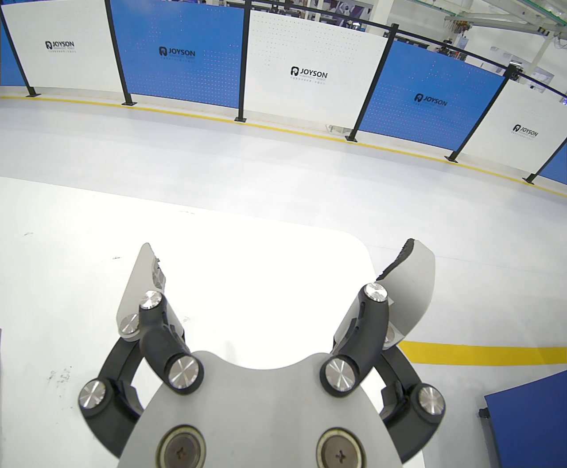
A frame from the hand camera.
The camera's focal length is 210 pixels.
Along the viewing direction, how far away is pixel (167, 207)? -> 16.8 in.
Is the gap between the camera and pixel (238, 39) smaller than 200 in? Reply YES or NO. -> YES.
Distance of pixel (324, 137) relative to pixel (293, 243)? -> 97.3 in.
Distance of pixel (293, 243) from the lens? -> 15.6 in.
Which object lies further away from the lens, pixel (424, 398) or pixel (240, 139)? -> Pixel (240, 139).
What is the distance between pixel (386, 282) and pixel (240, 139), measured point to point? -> 91.2 in.
